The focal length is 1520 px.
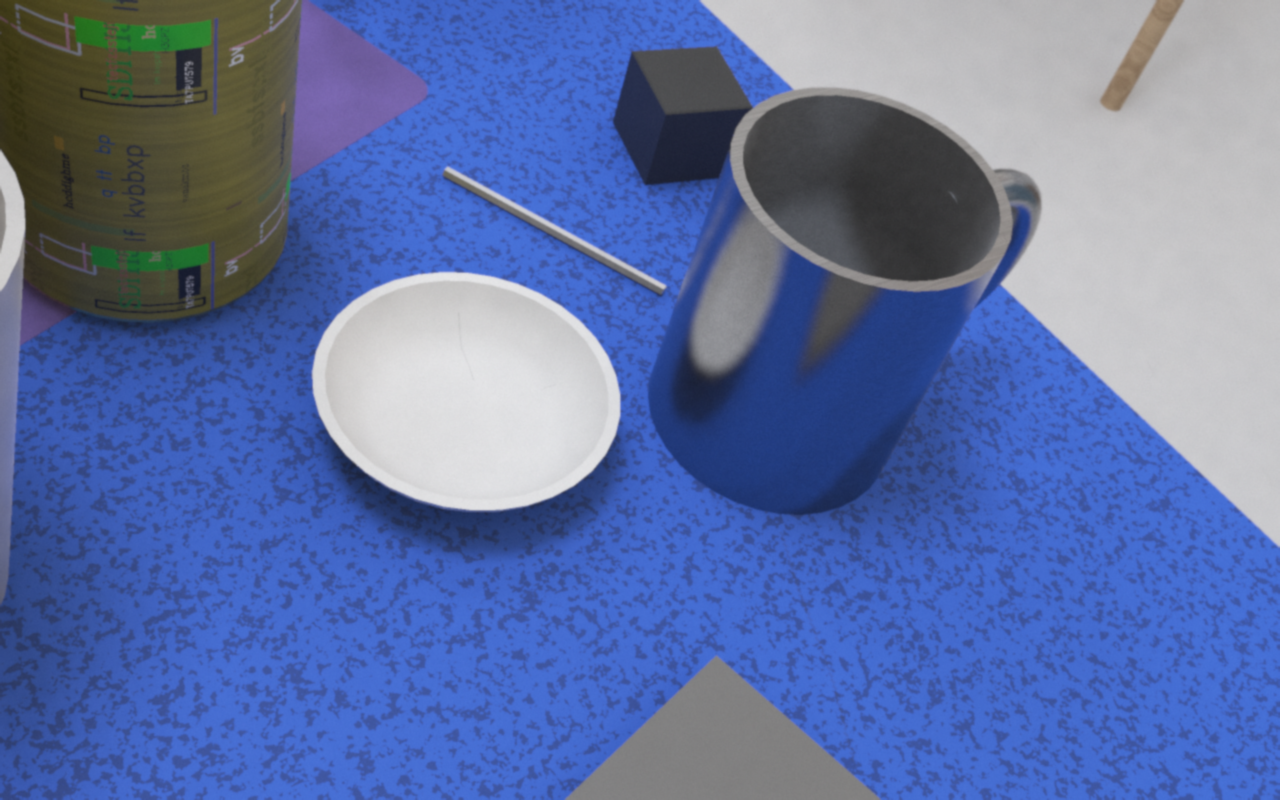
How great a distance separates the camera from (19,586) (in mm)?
337

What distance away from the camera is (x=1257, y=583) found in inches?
16.51

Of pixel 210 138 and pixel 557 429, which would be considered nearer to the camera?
pixel 210 138

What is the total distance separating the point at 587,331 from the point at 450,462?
52mm

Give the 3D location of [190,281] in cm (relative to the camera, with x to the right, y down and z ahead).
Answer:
(-11.2, -3.0, 38.1)

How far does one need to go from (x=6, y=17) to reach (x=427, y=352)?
0.427 feet

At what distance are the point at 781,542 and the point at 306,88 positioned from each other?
0.203 m

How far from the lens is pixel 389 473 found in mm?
367

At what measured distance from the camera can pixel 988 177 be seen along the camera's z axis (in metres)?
0.368

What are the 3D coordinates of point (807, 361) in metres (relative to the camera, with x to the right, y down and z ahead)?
(0.039, -0.009, 0.354)

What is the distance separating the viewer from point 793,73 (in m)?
1.779

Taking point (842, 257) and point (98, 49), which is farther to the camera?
point (842, 257)

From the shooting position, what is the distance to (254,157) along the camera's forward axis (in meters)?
0.365

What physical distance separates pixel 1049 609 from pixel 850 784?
0.087m

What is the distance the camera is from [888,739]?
361 millimetres

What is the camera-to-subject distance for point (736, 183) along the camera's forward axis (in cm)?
34.6

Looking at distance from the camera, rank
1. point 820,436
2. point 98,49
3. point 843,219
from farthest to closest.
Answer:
point 843,219, point 820,436, point 98,49
